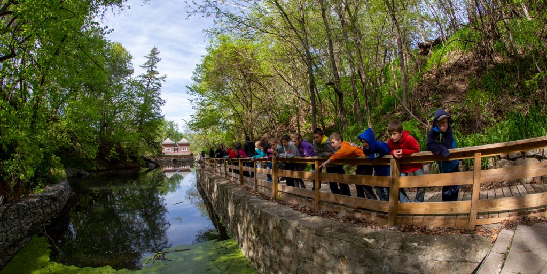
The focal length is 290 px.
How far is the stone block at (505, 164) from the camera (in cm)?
546.1
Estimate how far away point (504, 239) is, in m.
2.37
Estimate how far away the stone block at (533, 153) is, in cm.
509.0
